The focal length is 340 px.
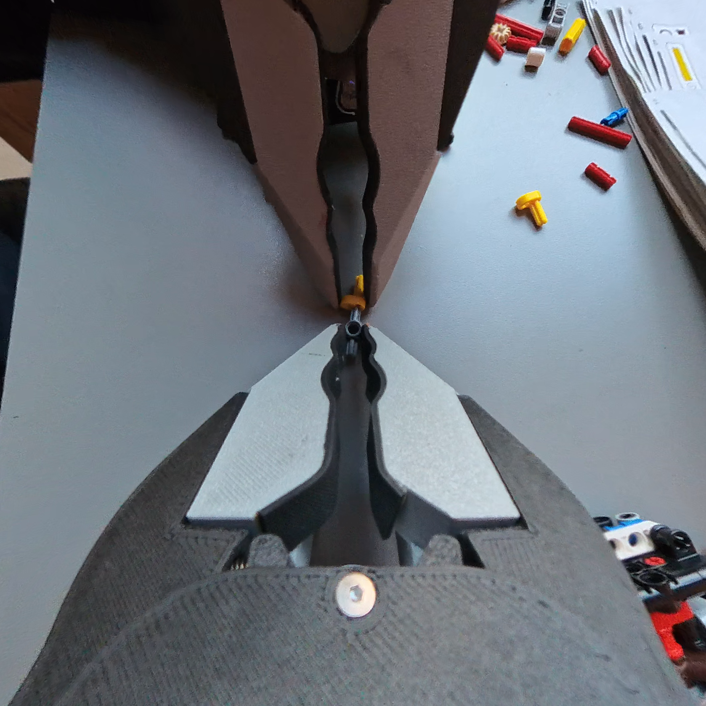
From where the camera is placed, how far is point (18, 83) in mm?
656

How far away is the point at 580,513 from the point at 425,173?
0.364ft

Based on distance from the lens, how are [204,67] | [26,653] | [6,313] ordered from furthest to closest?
1. [6,313]
2. [26,653]
3. [204,67]

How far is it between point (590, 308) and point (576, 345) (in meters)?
0.020

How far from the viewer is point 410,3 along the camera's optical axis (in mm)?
98

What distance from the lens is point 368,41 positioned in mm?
101

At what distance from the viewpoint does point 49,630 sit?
0.127 metres

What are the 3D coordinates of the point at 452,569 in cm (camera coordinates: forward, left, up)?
(5.2, -1.5, -3.4)

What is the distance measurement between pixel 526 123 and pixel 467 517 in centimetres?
20.8

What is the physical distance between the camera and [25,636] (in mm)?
126

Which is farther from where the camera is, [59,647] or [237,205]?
[237,205]

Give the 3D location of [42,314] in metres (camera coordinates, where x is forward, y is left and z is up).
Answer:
(0.162, 0.148, 0.018)

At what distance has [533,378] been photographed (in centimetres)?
14.9

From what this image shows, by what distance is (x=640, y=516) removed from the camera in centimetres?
13.3

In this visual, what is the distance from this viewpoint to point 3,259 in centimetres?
22.1

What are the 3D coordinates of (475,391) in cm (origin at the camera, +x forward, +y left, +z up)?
(14.8, -5.3, -1.7)

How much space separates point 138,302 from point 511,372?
0.176 m

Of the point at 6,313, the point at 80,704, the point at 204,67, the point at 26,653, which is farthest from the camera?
the point at 6,313

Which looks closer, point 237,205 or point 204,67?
point 204,67

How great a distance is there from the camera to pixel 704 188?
0.151 m

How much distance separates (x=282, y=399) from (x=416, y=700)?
0.067 metres

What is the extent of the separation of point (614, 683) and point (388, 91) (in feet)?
0.462
